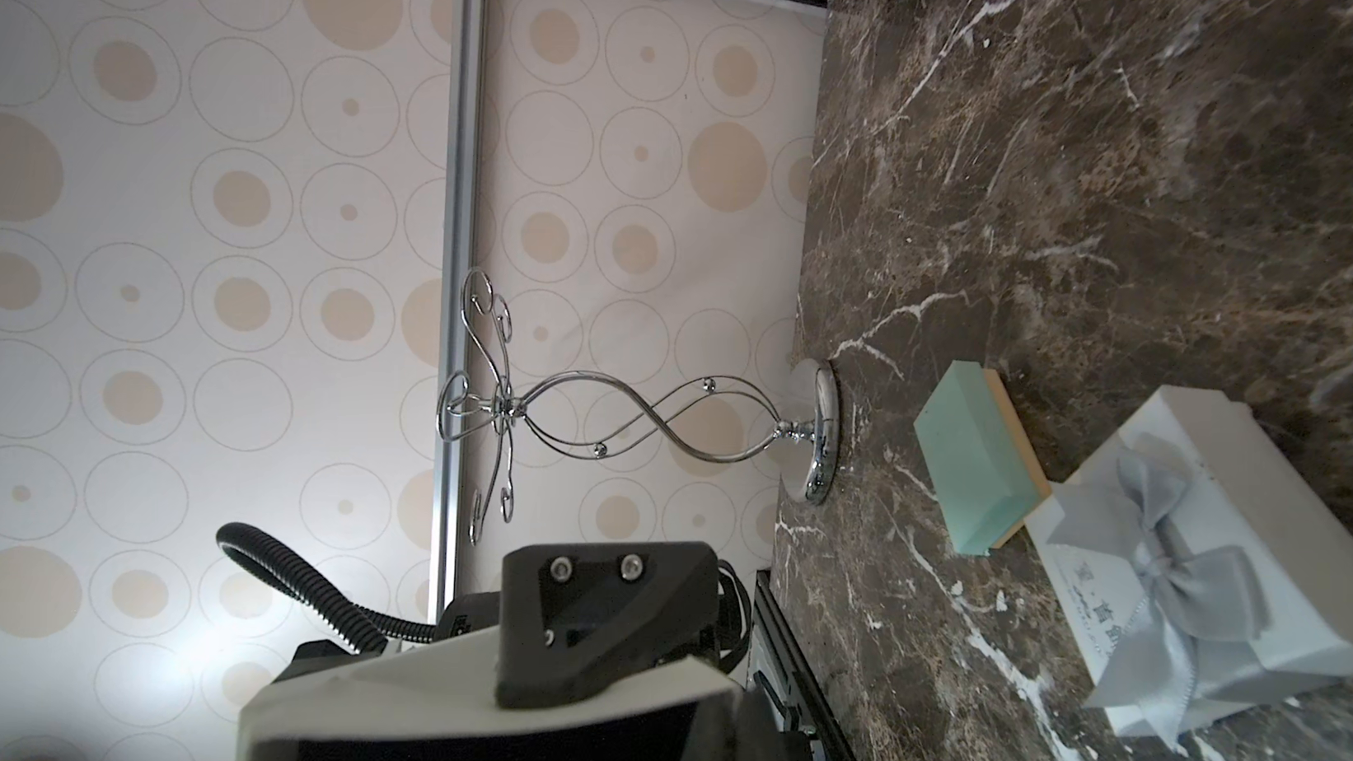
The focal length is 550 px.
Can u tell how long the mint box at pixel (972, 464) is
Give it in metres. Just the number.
0.083
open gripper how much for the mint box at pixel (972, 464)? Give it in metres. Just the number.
0.052
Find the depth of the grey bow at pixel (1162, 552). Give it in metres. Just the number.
0.159
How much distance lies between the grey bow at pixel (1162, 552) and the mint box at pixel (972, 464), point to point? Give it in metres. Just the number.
0.112
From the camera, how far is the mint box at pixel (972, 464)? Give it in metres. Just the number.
0.270
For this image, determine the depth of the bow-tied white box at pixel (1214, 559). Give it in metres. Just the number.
0.147
